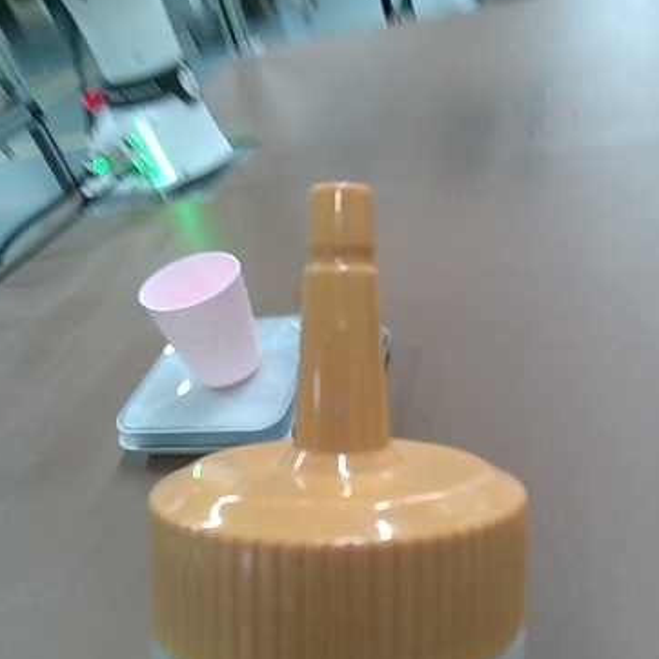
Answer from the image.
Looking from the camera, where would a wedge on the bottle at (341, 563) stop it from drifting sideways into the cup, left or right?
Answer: left
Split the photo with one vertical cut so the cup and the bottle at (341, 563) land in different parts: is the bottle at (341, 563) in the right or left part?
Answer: right
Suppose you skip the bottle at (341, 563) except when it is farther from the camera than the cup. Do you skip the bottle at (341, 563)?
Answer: yes
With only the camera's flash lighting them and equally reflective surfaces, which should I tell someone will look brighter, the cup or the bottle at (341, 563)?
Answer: the bottle
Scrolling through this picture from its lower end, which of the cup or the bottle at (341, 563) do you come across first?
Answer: the bottle
